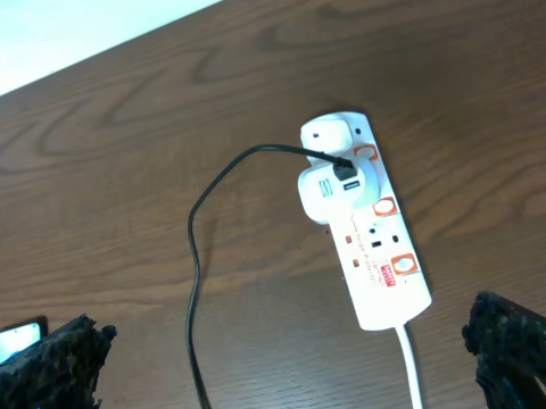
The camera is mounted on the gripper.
Query: In the direction the gripper is pointing, how far off is the white adapter located at 353,203?
Options: 0.348 meters | 0.216 meters
Result: 0.216 meters
Query: Left or right: where is the white adapter located at 353,203 relative to the jaws?
Options: left | right
Result: right
